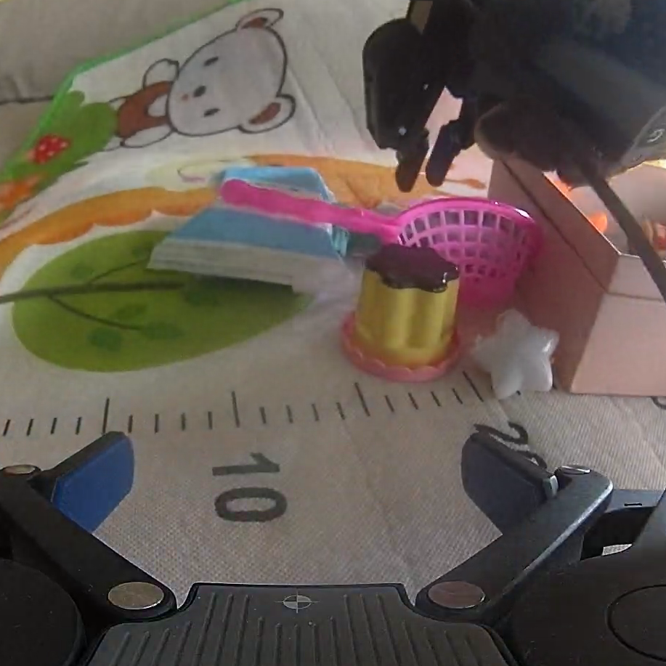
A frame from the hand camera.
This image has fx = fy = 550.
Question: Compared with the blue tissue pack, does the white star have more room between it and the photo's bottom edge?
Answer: no

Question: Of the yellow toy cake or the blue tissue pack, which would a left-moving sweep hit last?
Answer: the blue tissue pack

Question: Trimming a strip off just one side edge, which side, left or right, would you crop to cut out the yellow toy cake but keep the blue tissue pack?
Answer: right

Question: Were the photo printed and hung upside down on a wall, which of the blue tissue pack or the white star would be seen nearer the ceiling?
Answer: the white star

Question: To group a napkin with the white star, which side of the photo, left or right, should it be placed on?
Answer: right

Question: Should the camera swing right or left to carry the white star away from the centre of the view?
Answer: left

